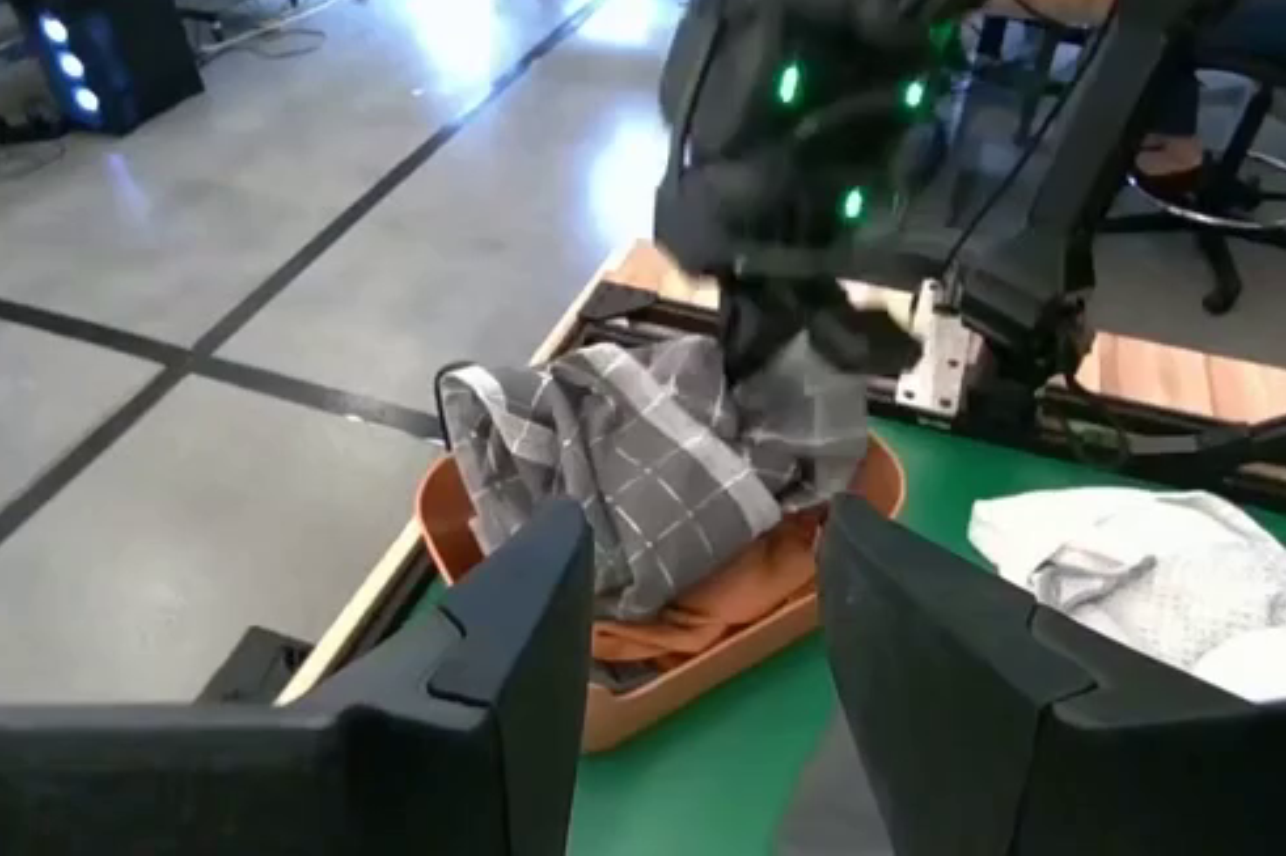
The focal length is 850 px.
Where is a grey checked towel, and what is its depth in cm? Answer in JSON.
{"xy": [611, 428], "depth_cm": 49.2}
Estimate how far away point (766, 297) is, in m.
0.45
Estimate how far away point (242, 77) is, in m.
3.44
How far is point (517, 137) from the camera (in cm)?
297.4
